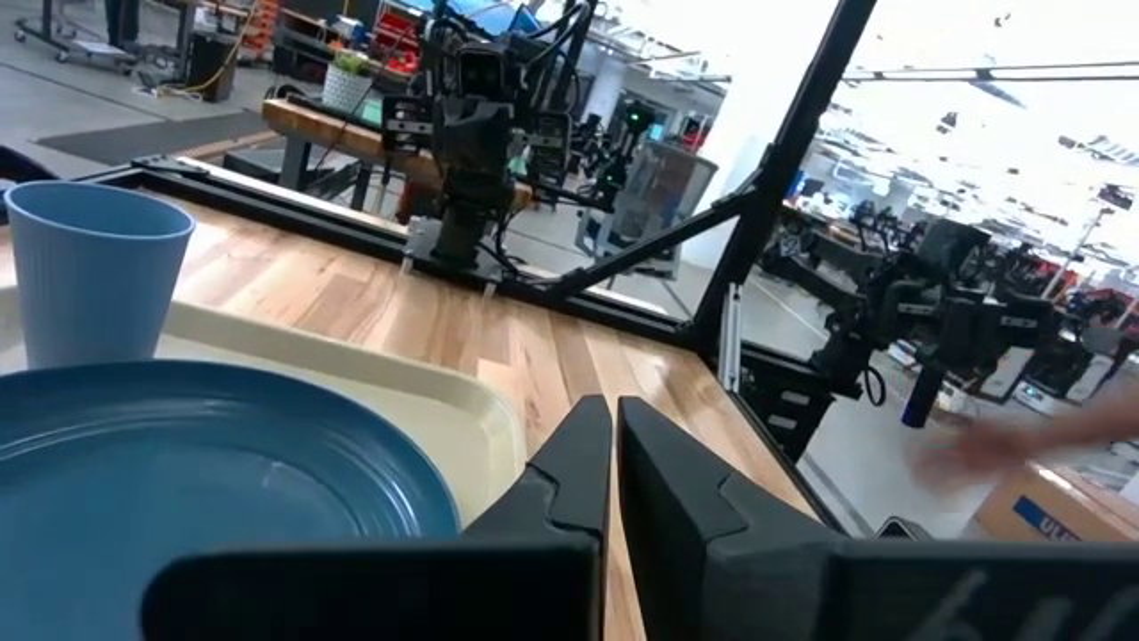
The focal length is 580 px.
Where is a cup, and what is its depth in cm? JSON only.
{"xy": [93, 267], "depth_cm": 29.0}
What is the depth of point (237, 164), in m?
2.293
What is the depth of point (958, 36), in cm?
428.2
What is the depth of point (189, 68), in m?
4.857
